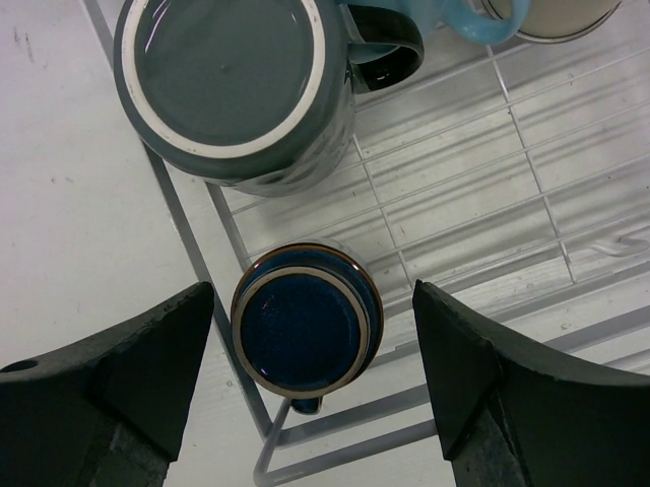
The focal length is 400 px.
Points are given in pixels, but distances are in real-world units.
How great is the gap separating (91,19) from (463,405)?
0.325m

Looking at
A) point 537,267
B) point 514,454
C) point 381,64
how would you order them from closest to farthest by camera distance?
point 514,454 < point 381,64 < point 537,267

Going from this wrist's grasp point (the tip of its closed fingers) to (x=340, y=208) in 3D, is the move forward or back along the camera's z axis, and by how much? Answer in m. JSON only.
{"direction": "forward", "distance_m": 0.118}

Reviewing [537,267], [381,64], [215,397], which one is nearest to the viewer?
[381,64]

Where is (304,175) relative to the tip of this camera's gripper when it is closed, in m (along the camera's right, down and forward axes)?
(-0.004, -0.055, 0.024)

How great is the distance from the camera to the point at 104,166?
0.275 m

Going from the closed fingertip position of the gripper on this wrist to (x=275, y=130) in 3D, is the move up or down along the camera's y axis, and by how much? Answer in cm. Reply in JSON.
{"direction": "up", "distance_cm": 6.4}

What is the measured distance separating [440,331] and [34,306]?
300mm

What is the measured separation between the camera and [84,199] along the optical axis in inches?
10.92

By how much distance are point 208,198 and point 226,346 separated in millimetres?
104

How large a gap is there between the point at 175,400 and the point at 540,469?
0.097m

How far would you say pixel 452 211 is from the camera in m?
0.262

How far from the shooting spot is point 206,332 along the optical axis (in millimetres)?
148

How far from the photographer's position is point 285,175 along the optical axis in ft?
0.504

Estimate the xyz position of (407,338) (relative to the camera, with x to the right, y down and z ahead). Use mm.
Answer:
(52, 63, 270)

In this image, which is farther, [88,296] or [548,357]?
[88,296]

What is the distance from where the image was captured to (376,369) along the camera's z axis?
27.2 centimetres

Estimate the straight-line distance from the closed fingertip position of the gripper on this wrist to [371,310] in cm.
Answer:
2.4

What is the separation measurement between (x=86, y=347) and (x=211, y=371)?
0.670 ft

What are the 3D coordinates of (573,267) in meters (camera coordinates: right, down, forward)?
(0.160, 0.014, 0.259)

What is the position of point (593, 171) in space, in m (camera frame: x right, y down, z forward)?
(0.170, -0.048, 0.254)

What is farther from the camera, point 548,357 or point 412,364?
point 412,364

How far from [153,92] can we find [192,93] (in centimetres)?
1.4

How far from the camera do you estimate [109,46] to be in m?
0.269

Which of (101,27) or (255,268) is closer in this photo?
(255,268)

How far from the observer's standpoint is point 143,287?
27.9 centimetres

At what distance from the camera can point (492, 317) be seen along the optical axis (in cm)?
26.5
